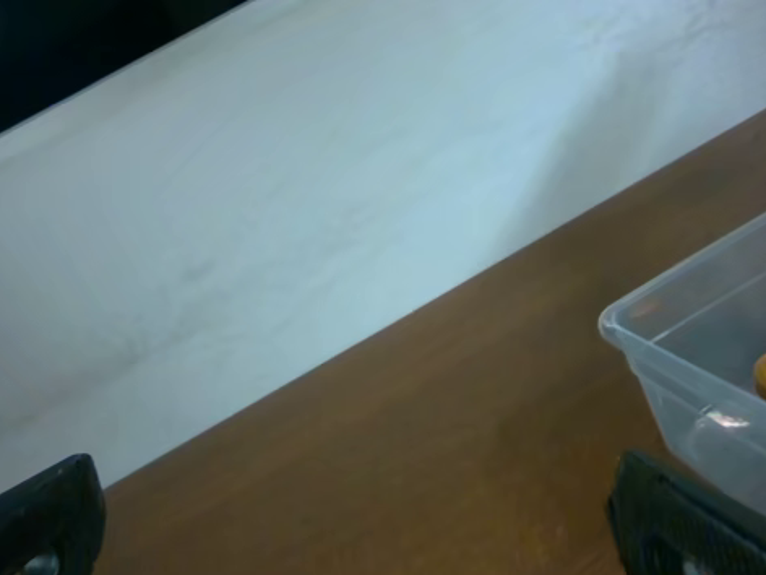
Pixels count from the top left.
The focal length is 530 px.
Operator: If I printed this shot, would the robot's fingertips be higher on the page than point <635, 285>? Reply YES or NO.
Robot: NO
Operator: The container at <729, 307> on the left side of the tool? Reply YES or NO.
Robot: NO
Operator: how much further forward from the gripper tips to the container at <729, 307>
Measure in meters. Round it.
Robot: 0.21 meters
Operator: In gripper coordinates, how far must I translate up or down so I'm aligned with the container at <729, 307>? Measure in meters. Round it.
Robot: 0.07 meters down
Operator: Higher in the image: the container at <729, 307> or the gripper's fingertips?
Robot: the container at <729, 307>
